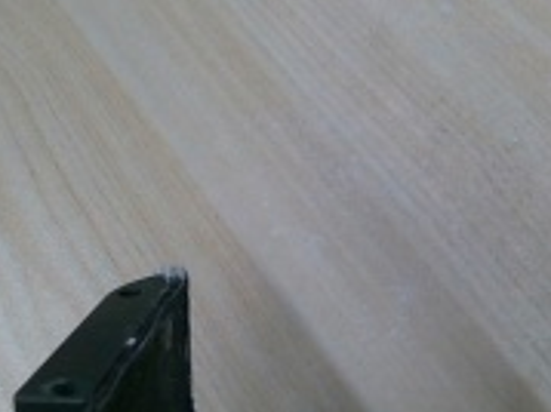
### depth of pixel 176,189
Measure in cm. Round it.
It's roughly 15 centimetres from the lens.

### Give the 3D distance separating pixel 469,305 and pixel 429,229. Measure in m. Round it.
About 0.02 metres, straight-line.

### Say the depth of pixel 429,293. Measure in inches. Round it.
Its depth is about 5 inches.

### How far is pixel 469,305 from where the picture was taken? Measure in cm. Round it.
Close to 13 centimetres.

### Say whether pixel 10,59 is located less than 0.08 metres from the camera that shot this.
no

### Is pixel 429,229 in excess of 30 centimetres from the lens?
no

